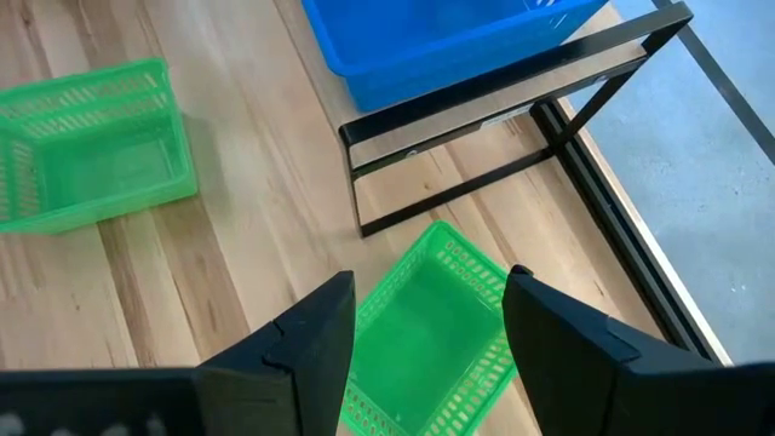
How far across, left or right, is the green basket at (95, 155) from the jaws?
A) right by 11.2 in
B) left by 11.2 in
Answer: B
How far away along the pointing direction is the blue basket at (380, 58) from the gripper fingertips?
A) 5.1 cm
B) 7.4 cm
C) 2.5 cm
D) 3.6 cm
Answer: B
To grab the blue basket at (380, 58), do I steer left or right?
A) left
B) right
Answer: A
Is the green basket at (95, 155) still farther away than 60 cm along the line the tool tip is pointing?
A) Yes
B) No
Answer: B
